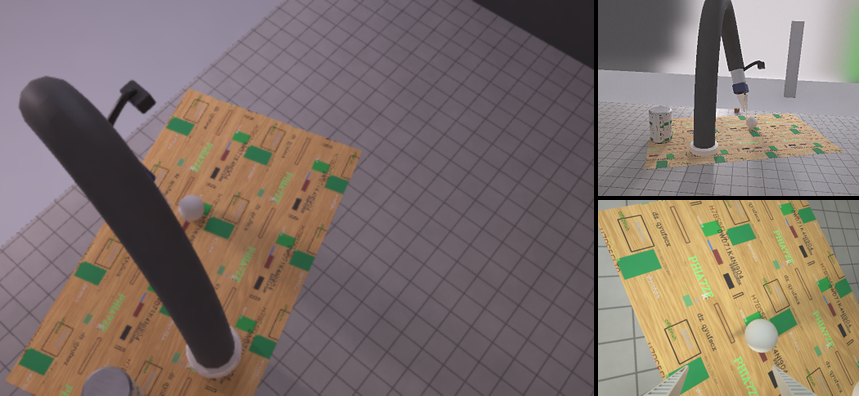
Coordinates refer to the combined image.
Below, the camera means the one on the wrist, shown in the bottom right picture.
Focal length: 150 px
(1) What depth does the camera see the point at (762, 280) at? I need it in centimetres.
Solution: I'd say 25.6 cm.
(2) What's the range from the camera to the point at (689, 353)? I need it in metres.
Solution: The point at (689, 353) sits about 0.205 m away.
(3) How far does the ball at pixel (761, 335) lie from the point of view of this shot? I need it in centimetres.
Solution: Estimated at 19.1 cm.
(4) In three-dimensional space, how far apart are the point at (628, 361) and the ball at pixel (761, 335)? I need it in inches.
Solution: Roughly 6.6 in in a straight line.
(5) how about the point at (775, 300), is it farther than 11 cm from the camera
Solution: yep
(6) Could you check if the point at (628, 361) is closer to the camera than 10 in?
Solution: yep
